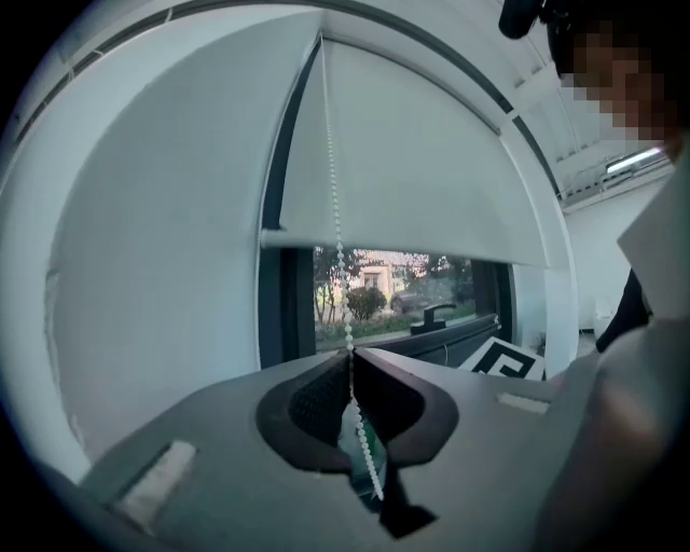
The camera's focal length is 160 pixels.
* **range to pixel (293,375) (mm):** 71
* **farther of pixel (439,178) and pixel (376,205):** pixel (439,178)
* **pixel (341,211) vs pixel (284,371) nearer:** pixel (284,371)
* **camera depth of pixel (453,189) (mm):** 331
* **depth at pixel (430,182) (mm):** 303
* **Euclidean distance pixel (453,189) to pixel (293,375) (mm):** 467
